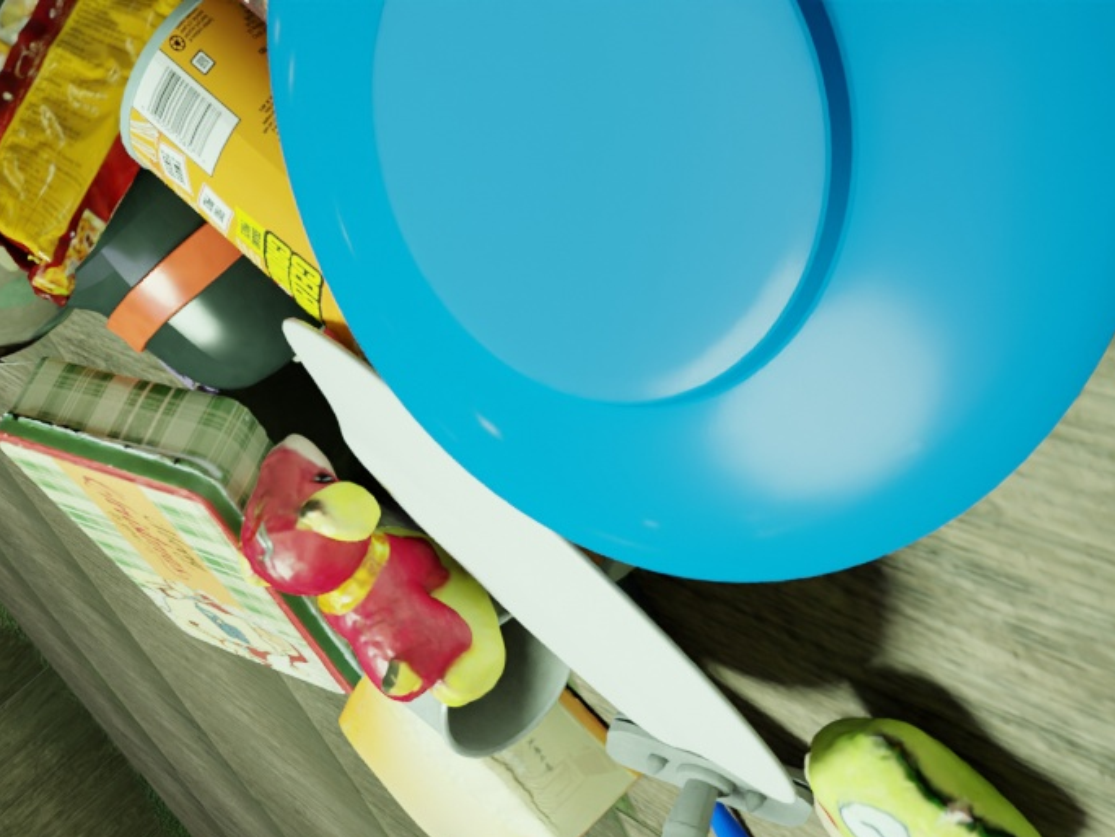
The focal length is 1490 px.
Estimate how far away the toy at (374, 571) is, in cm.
60.7
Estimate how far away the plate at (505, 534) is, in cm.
53.2
